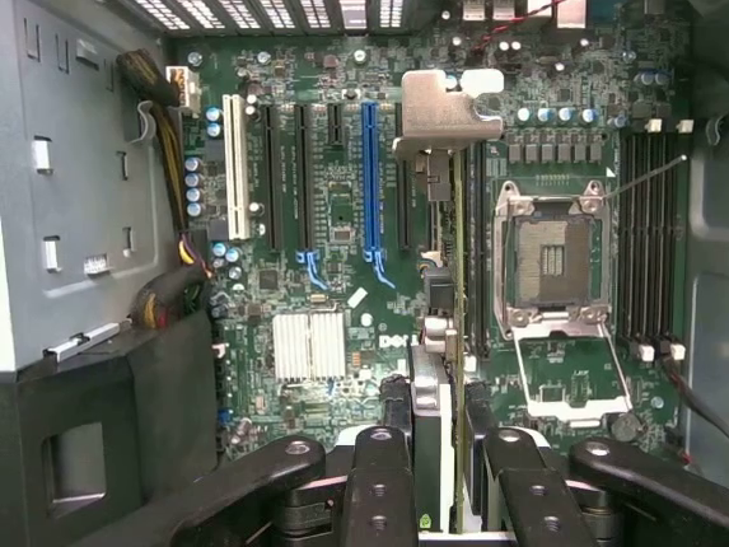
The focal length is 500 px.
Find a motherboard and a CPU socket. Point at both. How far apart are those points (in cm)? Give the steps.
Motherboard: pixel (323, 225), depth ≈ 31.5 cm
CPU socket: pixel (550, 238), depth ≈ 32.1 cm
Gap across the image ≈ 14.4 cm
Depth gap = 32.1 - 31.5 = 0.6 cm
Straight-line distance = √(gap across the image² + depth gap²) = √(14.4² + 0.6²) = 14.4 cm
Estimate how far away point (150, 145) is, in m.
0.280
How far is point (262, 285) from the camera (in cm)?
31.5
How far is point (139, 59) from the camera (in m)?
0.239
